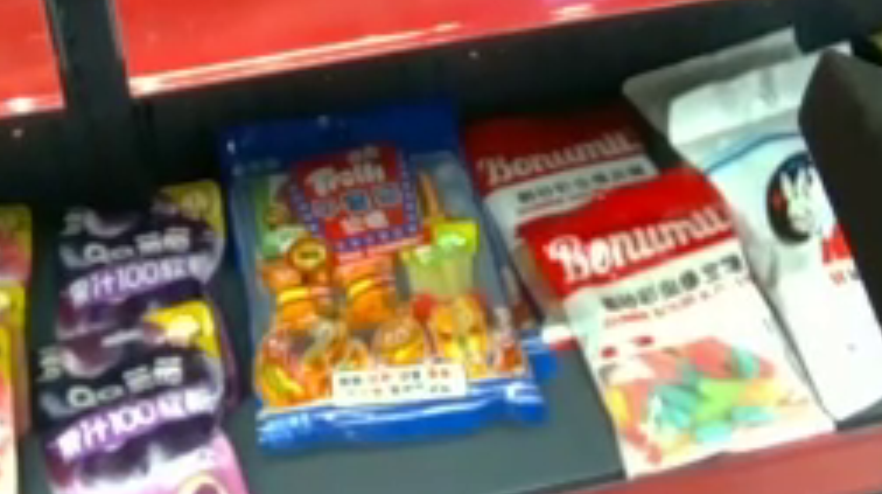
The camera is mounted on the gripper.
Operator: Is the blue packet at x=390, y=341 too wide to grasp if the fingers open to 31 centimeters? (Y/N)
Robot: N.
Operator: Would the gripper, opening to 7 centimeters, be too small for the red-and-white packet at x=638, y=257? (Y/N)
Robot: Y.
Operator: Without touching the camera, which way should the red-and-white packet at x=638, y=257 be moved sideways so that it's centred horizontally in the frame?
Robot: Left.
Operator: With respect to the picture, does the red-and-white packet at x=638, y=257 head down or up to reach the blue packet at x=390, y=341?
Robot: Down.
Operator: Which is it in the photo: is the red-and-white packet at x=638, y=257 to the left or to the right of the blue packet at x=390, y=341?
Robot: Right.
